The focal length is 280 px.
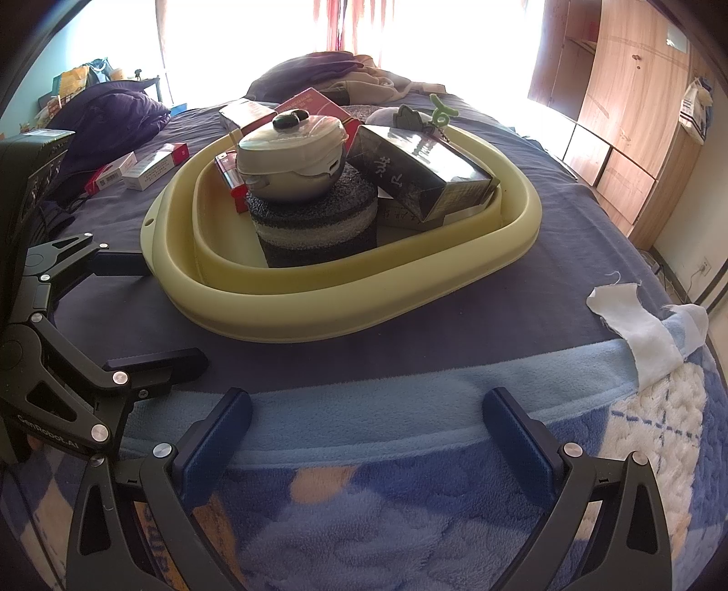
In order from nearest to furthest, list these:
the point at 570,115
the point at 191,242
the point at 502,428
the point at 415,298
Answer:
the point at 502,428 < the point at 415,298 < the point at 191,242 < the point at 570,115

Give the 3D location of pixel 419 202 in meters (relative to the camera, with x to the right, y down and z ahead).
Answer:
(0.023, -0.048, 0.122)

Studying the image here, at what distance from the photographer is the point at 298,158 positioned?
10.0 centimetres

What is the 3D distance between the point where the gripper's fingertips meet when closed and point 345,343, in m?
0.024

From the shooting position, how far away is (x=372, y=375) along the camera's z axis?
122 millimetres

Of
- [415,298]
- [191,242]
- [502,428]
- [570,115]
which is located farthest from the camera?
[570,115]

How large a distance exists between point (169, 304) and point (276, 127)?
0.414ft

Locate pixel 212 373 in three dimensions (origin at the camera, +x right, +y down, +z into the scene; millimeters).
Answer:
(-78, 33, 122)

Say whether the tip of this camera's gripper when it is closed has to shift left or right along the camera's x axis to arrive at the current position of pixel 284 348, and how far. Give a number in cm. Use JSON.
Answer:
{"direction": "left", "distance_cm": 4.2}

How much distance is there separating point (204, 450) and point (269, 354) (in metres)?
0.065

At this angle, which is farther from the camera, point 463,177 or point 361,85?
point 361,85

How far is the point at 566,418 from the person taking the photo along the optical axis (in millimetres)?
98

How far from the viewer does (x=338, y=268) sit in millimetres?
125

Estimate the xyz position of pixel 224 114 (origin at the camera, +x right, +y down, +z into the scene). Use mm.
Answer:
(-104, -139, 147)

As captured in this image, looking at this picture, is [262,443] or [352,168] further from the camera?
[352,168]

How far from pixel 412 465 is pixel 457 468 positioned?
18mm

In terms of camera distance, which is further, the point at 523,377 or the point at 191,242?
the point at 191,242

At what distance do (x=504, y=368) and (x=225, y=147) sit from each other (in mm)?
293

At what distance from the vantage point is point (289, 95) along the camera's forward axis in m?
0.378

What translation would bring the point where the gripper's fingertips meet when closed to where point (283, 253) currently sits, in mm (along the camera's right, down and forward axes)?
(-45, -64, 7)

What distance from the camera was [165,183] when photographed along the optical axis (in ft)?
0.851

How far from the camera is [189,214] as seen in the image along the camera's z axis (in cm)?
16.2

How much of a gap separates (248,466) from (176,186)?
20.2cm

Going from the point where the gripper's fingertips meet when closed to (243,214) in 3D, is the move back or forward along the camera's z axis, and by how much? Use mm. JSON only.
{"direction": "forward", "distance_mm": 71}

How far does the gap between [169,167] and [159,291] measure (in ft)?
0.840

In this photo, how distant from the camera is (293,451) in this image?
98 millimetres

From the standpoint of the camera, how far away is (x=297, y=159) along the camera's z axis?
0.328ft
